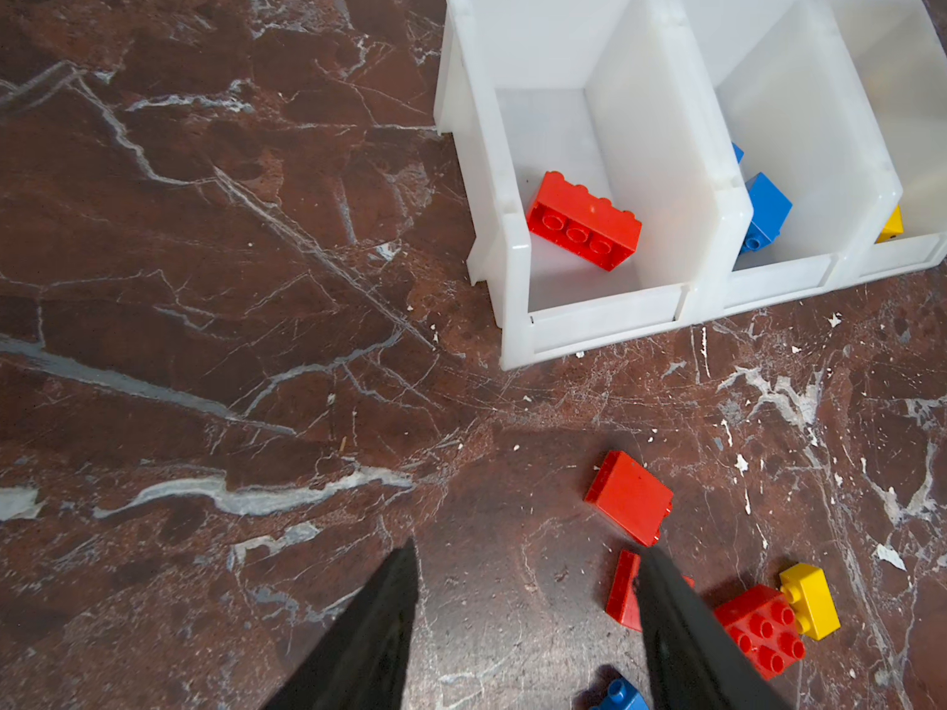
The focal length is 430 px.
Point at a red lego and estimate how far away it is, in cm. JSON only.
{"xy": [576, 219], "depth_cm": 23.7}
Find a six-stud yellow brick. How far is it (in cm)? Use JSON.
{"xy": [802, 580], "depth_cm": 25.2}
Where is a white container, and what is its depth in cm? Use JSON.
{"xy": [932, 138], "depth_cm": 31.5}
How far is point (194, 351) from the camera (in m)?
0.198
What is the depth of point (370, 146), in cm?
24.5
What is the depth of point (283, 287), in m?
0.215
